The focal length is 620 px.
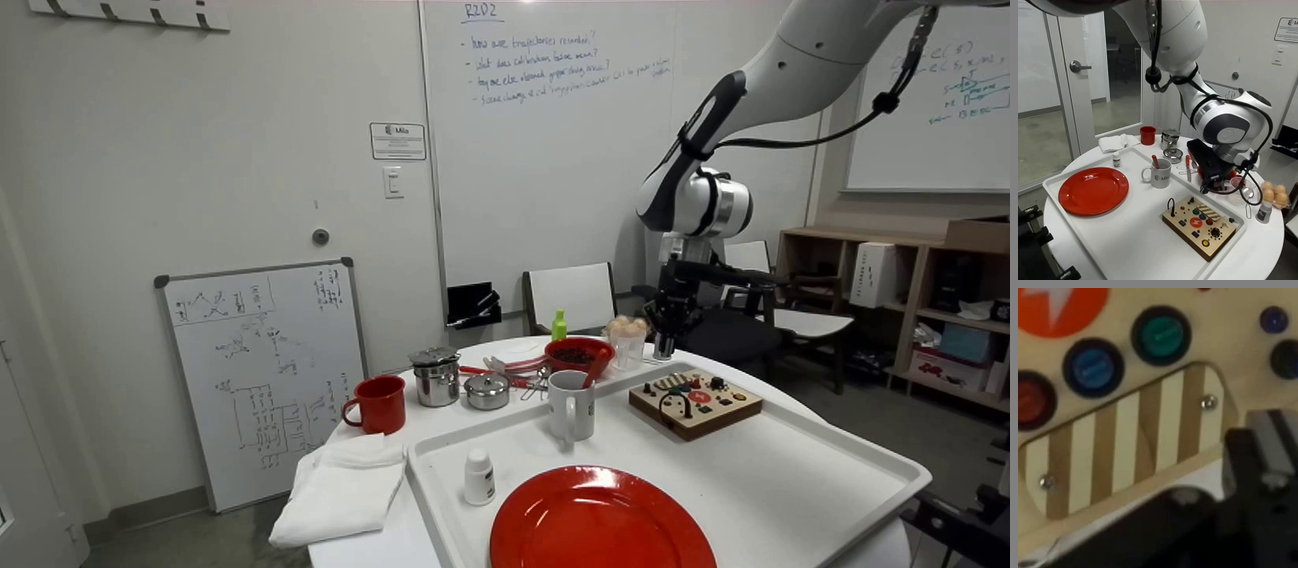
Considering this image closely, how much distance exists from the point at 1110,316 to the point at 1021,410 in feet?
0.151

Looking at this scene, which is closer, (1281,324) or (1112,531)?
(1112,531)

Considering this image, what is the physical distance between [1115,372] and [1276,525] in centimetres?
12.3

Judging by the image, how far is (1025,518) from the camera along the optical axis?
0.768 ft

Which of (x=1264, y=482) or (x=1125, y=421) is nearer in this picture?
(x=1264, y=482)

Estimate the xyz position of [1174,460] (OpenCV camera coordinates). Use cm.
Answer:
(0.6, 1.2, 23.2)

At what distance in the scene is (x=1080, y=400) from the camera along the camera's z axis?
225 mm

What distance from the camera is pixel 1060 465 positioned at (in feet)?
0.743

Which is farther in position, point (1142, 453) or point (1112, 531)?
point (1142, 453)

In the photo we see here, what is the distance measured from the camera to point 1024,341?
0.219 metres

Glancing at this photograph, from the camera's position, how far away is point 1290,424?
0.528 feet

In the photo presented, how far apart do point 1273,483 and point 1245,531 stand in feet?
0.047

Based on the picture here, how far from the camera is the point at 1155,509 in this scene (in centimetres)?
11.8

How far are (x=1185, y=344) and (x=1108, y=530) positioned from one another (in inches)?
4.95

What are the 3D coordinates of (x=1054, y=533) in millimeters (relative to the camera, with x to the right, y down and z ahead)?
(-39, 39, 235)

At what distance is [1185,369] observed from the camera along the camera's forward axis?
22.7cm

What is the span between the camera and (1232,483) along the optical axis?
0.146 meters

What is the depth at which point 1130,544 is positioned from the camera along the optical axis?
0.108m

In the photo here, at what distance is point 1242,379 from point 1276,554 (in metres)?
0.139

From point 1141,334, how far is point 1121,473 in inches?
2.02

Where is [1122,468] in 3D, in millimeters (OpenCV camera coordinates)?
(-13, 14, 229)
